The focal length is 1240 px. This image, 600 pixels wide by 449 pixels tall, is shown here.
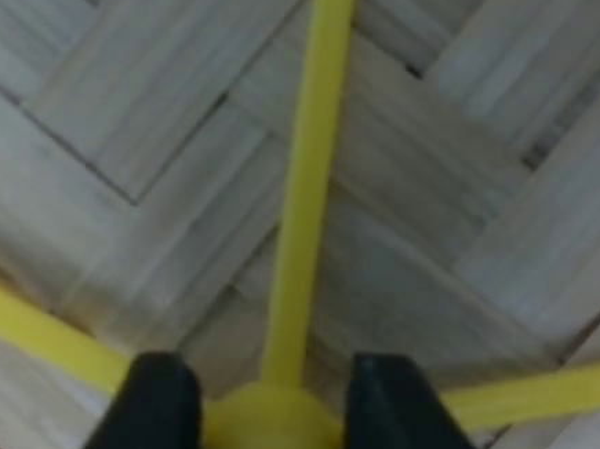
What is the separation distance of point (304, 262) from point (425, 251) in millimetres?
12

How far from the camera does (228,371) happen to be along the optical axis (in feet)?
0.412

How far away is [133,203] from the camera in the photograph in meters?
0.123

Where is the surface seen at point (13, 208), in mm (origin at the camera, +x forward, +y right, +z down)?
(124, -29, -2)

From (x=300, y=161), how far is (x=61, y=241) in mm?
25

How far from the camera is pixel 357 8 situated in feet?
0.396

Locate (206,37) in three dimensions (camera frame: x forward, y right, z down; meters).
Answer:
(0.121, -0.009, -0.018)

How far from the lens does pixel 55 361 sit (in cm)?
12.3

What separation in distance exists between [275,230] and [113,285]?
0.057 ft

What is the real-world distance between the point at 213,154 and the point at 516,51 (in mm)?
32

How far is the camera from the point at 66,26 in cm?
12.2

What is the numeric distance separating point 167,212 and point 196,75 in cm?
1.4

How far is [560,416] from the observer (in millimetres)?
125

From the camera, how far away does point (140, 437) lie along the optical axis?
97 millimetres

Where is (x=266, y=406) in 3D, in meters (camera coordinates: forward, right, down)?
(0.113, -0.003, 0.016)

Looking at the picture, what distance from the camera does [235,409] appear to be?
11.4 cm

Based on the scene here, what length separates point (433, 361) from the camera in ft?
0.415

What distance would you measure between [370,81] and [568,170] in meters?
0.022
